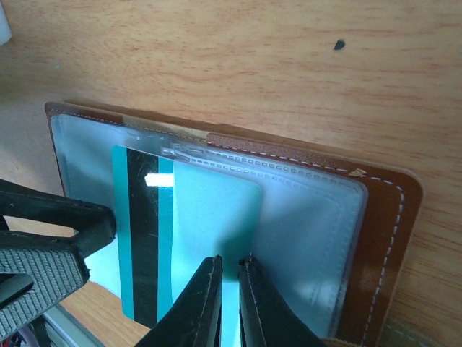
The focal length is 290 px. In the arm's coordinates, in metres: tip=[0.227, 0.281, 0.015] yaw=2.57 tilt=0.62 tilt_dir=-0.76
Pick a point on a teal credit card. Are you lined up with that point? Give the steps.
Teal credit card: at (183, 213)
Spot straight below the gripper: (234, 269)
Gap right in the picture ~ -0.021 m
Gap up in the picture ~ 0.015 m
Picture right, in the arm's axes = (cos(yaw), sin(yaw)) = (cos(2.57), sin(2.57)) = (-0.841, 0.541)
Picture up, in the arm's axes = (-sin(yaw), cos(yaw)) = (-0.541, -0.841)
Move = gap right * picture right + gap up * picture up = -0.021 * (-0.841, 0.541) + 0.015 * (-0.541, -0.841) = (0.010, -0.024) m
New position = tip + move = (0.227, 0.281) + (0.010, -0.024) = (0.237, 0.257) m
Distance to move = sqrt(0.010**2 + (-0.024)**2) = 0.026 m
Lined up (within 0.02 m)? 0.026 >= 0.02, so no
